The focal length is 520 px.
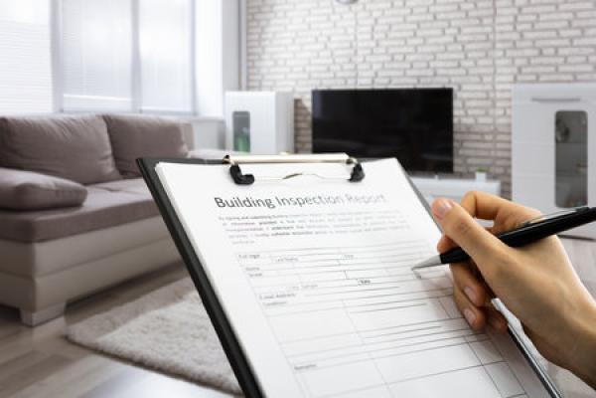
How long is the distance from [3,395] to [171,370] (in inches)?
21.0

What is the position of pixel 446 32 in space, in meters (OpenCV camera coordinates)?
(1.35, -1.51, 4.75)

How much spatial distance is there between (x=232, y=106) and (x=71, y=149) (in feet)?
7.84

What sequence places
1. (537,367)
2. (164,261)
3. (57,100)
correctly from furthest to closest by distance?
1. (57,100)
2. (164,261)
3. (537,367)

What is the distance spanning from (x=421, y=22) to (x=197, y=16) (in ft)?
7.62

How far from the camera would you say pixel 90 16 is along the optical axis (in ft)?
13.6

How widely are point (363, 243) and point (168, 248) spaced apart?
2.58m

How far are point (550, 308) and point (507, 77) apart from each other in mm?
4468

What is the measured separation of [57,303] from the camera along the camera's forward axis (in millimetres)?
2375

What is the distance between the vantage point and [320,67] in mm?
5391

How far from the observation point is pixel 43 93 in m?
3.74

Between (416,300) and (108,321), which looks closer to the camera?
(416,300)

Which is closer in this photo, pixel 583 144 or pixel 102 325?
pixel 102 325

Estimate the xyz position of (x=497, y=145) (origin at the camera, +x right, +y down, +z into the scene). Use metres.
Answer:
(1.76, -0.47, 4.63)

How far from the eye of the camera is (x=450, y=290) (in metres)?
0.63

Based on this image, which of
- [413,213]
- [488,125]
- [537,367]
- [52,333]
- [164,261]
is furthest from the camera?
[488,125]

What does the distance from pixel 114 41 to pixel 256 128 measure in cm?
155

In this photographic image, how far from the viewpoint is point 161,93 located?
5078 millimetres

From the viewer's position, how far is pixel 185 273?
3094 mm

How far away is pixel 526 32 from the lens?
4.43 metres

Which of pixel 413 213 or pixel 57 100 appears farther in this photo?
pixel 57 100

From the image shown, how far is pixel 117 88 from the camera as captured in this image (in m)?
4.52

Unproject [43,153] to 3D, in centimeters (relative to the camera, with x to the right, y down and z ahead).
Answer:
(-145, -26, 298)
